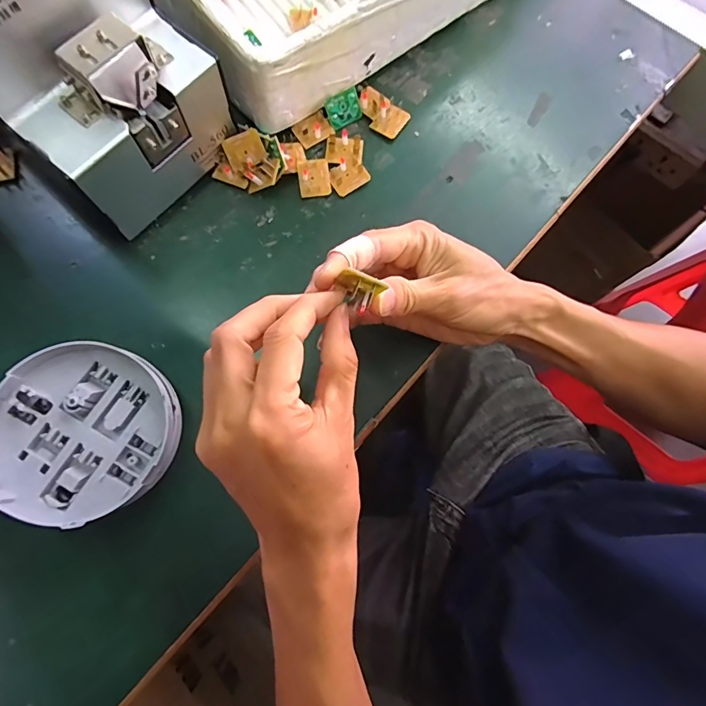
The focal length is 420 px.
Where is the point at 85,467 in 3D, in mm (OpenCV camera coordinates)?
(-160, 69, 252)

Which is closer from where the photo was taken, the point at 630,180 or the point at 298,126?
the point at 298,126

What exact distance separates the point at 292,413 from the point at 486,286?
0.477 feet

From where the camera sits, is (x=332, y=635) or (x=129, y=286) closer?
(x=332, y=635)

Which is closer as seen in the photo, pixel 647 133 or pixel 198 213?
pixel 198 213

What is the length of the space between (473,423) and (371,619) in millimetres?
242

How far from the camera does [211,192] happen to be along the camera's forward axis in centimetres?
33.9

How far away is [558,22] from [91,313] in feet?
1.589

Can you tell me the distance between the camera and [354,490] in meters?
0.213

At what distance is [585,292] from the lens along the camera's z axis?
0.837 meters

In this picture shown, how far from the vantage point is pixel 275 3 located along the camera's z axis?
35.7cm

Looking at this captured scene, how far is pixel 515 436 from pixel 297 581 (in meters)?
0.364

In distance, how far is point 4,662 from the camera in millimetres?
323

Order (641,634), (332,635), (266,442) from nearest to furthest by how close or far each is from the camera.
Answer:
1. (266,442)
2. (332,635)
3. (641,634)

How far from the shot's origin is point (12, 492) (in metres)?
0.242

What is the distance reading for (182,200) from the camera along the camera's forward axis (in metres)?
0.337

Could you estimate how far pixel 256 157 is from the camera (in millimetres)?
336

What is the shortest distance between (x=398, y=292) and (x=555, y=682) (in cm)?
25.8

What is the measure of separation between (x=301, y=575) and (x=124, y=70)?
0.995ft

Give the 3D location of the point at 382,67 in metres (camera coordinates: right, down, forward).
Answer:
(0.026, -0.251, 0.371)

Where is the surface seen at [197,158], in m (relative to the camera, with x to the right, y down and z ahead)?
(-0.118, -0.148, 0.321)

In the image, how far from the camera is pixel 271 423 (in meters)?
0.175

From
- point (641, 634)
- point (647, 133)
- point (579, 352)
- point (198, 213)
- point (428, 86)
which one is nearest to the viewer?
point (641, 634)
